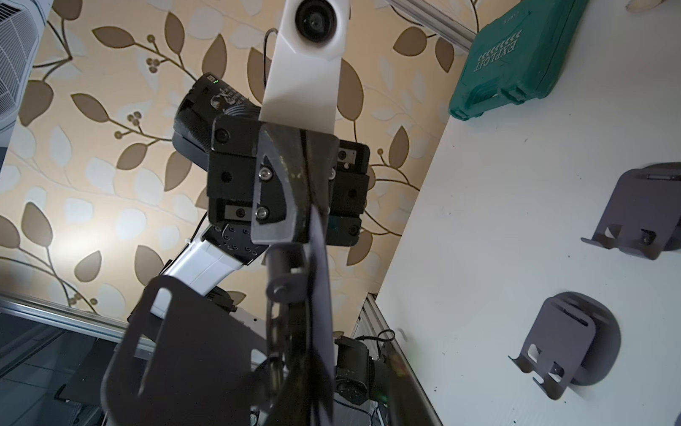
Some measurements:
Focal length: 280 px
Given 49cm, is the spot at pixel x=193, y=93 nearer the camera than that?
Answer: Yep
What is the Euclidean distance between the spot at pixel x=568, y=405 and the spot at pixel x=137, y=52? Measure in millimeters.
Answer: 998mm
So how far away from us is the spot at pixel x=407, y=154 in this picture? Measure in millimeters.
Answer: 822mm
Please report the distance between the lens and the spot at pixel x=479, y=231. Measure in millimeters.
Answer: 495mm
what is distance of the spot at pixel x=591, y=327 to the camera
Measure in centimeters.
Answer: 26.6cm
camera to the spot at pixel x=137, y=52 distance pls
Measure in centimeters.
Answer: 70.2cm
